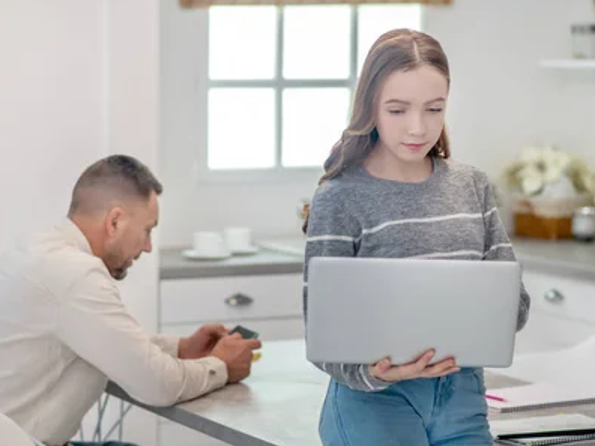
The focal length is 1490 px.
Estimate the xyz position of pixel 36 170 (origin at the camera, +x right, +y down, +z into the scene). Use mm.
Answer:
(-769, -155, 4367)

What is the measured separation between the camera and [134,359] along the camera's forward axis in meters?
3.12

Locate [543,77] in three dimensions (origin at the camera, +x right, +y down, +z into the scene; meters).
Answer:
(0.94, -0.56, 5.71)

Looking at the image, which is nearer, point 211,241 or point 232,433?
point 232,433

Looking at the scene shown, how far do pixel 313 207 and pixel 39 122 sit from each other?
6.50 ft

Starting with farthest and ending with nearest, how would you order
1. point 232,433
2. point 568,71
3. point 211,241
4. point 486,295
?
point 568,71 > point 211,241 > point 232,433 > point 486,295

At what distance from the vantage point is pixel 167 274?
460 cm

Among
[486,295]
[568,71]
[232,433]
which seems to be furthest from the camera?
[568,71]

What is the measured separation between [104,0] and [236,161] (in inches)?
42.9

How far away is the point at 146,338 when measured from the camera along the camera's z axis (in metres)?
3.17

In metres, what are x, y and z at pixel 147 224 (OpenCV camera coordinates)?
(-0.34, 0.00, 3.39)

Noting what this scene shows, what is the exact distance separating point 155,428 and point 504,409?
1.85m

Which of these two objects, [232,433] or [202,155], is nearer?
[232,433]

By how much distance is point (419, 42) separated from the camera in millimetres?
2562

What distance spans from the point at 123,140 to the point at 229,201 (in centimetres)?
91

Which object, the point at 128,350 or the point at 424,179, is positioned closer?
the point at 424,179

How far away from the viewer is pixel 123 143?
14.7ft

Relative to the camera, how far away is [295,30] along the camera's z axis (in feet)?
17.6

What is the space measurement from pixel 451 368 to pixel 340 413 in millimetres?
215

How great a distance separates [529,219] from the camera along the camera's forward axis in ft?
18.0

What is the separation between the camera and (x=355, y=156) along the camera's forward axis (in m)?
2.59

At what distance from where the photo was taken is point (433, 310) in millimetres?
2425

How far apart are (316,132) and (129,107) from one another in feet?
3.79
